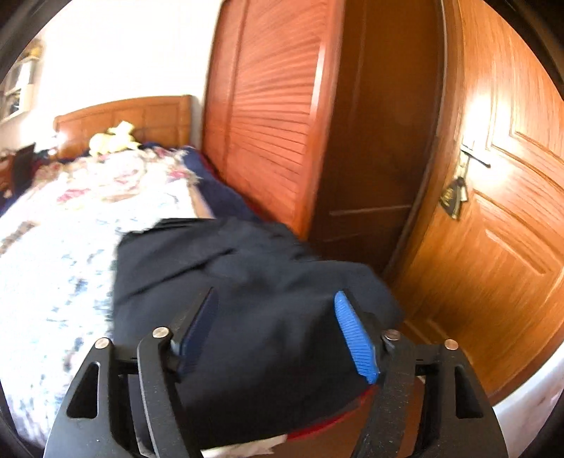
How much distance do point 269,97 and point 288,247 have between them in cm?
55.5

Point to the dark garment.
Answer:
[246, 267]

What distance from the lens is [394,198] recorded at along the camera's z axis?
646mm

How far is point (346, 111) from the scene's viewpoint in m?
0.394

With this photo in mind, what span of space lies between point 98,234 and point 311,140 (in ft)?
2.219

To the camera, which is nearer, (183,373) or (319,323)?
(183,373)

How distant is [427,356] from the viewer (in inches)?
2.38

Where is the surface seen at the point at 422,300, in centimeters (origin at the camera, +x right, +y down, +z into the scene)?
(63.0, 29.0, 74.7)

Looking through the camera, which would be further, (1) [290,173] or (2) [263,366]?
(1) [290,173]

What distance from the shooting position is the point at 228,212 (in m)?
0.599

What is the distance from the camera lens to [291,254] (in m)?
0.208

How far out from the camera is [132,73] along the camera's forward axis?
1.218 meters

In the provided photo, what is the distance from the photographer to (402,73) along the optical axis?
1.301 ft

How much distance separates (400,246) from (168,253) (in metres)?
0.886

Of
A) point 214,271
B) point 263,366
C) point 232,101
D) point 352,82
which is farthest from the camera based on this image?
point 232,101

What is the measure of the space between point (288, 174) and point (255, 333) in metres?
0.470

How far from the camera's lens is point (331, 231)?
1.845 ft

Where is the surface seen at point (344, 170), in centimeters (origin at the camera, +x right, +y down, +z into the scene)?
(16.0, -14.8, 47.6)
